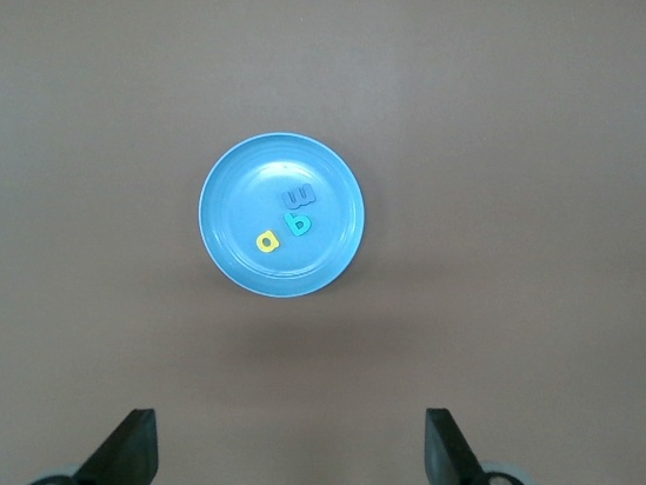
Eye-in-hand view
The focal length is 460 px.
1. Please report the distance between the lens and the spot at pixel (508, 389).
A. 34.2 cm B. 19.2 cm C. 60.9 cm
C
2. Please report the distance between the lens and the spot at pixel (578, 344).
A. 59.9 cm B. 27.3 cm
A
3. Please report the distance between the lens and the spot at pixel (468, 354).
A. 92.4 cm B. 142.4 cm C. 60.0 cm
C
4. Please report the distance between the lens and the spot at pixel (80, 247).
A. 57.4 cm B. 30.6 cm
A
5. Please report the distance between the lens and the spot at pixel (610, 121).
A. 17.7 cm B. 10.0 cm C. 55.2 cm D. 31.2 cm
C
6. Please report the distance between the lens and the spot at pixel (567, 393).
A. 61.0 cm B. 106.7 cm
A
